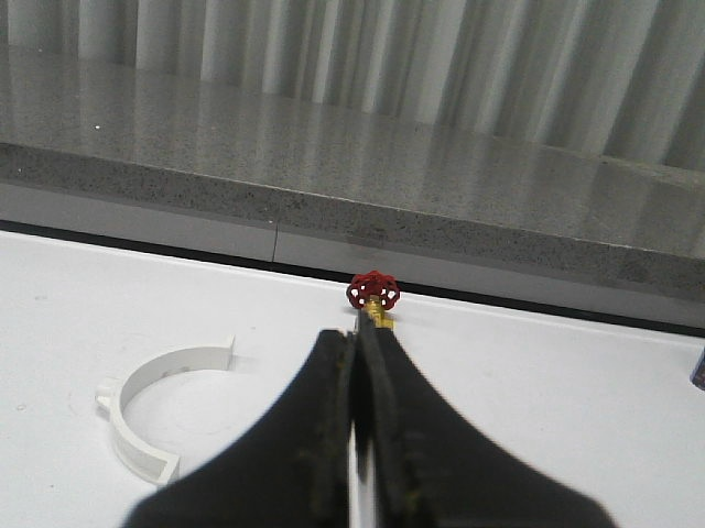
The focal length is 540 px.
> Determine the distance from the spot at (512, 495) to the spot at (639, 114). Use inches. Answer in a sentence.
The estimated distance from the spot at (639, 114) to the spot at (512, 495) is 50.4 inches.
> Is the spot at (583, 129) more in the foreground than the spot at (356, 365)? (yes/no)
no
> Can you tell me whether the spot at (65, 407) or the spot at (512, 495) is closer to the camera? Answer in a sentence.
Of the spot at (512, 495) and the spot at (65, 407), the one nearer the lens is the spot at (512, 495).
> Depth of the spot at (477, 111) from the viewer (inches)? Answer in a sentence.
Along the camera's viewing axis, the spot at (477, 111) is 45.0 inches out.
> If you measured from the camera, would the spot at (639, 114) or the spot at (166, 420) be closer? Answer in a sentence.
Between the spot at (639, 114) and the spot at (166, 420), the one that comes first in depth is the spot at (166, 420).
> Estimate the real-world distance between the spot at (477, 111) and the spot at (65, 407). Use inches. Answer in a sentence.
The spot at (65, 407) lies at a distance from the spot at (477, 111) of about 38.6 inches.
